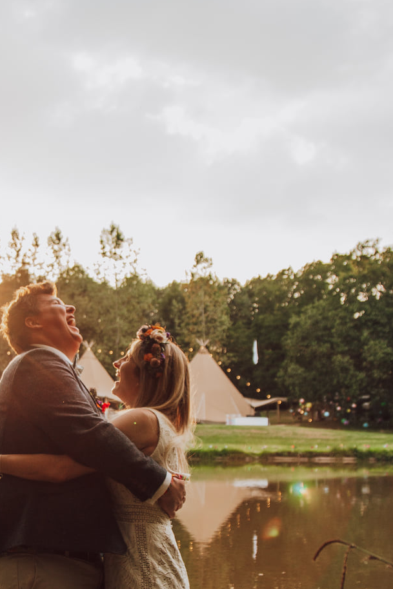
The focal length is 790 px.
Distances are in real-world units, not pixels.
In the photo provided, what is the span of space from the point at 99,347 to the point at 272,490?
20722 millimetres

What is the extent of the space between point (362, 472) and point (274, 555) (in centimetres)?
1093

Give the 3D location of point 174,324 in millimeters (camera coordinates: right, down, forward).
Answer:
(-1156, 1584, 41000)

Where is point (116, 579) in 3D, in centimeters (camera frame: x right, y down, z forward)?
(-23, 82, 220)

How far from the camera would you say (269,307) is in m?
50.7

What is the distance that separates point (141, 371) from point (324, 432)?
2511cm

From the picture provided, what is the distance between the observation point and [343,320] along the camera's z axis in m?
35.9

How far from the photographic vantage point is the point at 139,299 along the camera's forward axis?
37705 millimetres

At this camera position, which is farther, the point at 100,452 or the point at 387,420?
the point at 387,420

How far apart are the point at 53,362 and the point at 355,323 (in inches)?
1362

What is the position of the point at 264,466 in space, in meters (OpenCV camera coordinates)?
(1.65, 4.18, 18.99)

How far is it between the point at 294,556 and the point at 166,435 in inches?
231

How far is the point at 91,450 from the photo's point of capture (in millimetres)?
2096

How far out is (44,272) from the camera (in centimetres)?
3795

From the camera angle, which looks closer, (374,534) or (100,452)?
(100,452)

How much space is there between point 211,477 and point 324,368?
2146 centimetres

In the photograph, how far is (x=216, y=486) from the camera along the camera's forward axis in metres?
14.2

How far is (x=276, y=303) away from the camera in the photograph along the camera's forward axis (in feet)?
166

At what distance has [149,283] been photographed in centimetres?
4882

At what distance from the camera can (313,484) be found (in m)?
14.9

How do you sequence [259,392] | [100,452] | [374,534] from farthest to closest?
[259,392] > [374,534] > [100,452]

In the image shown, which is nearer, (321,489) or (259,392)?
(321,489)

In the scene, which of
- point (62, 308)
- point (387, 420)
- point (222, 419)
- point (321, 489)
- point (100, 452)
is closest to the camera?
point (100, 452)
